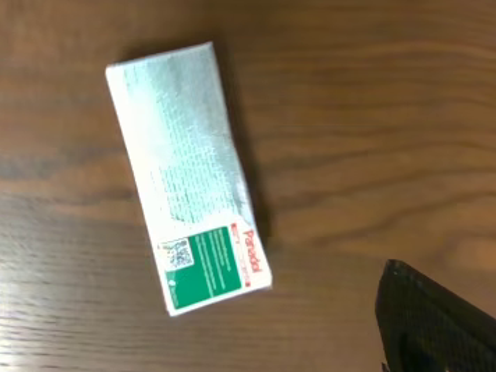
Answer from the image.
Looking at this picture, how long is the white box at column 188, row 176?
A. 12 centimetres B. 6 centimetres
A. 12 centimetres
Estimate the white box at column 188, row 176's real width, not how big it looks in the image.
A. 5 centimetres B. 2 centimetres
A. 5 centimetres
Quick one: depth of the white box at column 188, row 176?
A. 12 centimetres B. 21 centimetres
B. 21 centimetres
